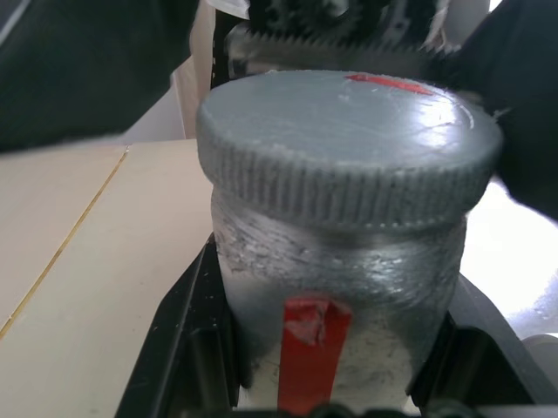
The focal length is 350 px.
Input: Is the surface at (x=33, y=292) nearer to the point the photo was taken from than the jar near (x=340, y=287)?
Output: No
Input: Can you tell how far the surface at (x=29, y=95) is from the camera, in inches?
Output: Around 2.3 in
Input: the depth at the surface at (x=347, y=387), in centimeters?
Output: Around 6.1 cm
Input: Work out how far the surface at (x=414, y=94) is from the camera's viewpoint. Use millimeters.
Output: Around 64 mm
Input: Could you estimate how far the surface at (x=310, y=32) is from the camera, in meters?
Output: Around 0.081 m
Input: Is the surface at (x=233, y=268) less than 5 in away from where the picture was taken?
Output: Yes
